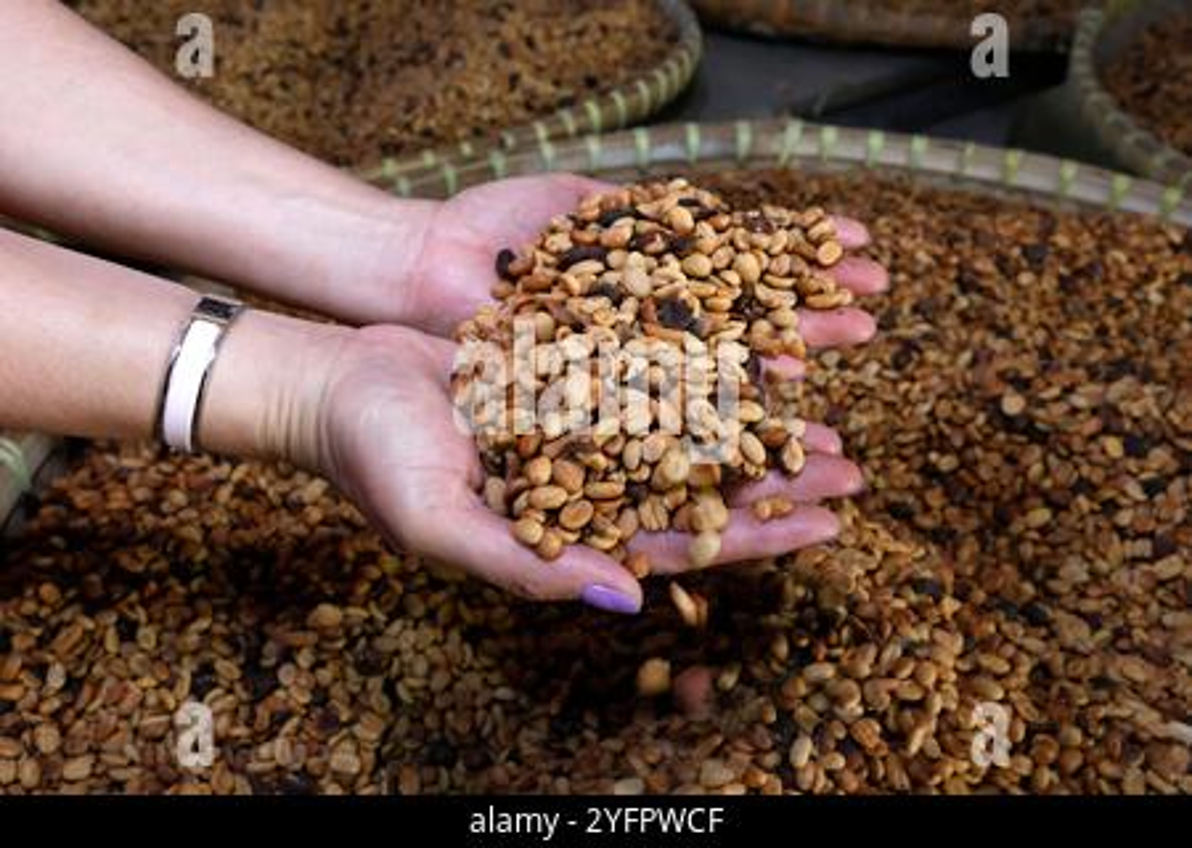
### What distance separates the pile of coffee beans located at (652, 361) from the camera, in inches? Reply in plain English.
The range from the camera to the pile of coffee beans located at (652, 361) is 22.8 in.

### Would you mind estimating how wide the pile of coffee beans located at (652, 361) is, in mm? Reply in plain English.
For the pile of coffee beans located at (652, 361), the width is 116 mm.

